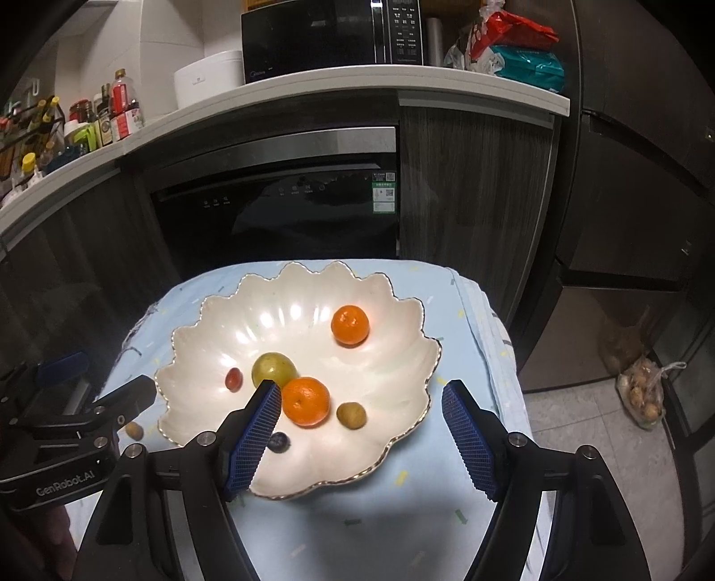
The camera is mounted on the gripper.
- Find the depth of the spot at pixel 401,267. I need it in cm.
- The spot at pixel 401,267 sits about 43.8 cm away.
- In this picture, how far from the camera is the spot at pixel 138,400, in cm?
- Depth: 10.5 cm.
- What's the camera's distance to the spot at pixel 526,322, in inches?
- It's roughly 24.1 in from the lens.
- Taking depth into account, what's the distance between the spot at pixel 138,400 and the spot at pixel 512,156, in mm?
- Best guess: 609 mm.
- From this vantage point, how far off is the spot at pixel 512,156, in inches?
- Estimated at 16.1 in.
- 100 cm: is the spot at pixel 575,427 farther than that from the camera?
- No.
